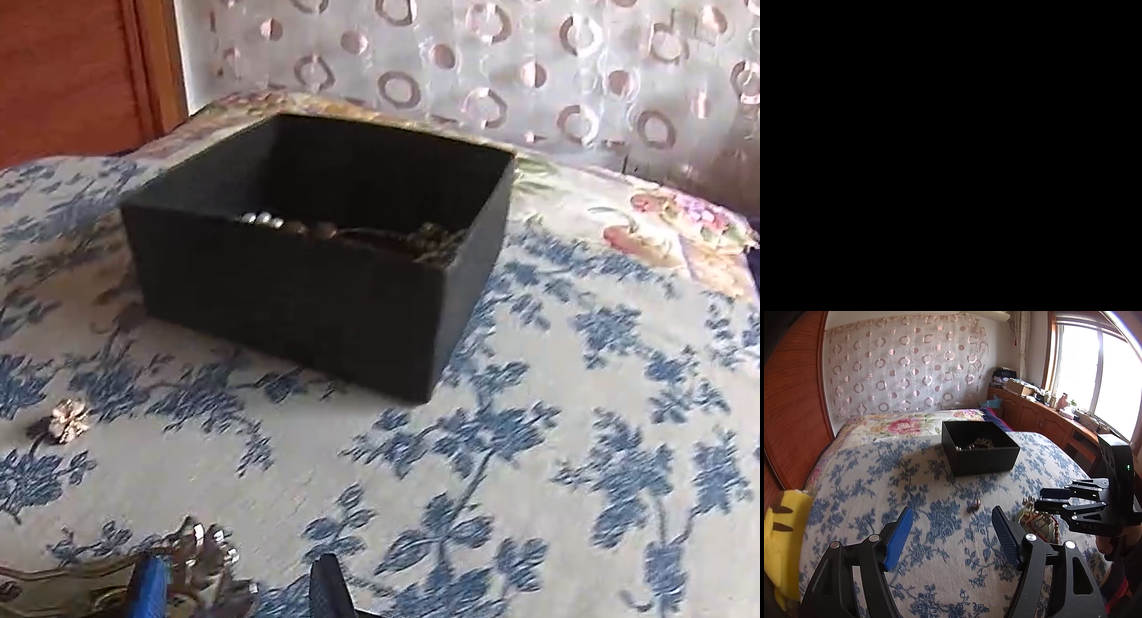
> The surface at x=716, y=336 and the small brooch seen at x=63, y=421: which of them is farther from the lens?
the surface at x=716, y=336
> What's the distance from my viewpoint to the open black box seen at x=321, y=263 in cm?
18.0 cm
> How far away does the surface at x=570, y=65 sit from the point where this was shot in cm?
178.7 cm
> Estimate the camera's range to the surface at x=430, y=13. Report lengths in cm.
183.1 cm
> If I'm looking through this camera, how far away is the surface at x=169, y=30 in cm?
201.4 cm
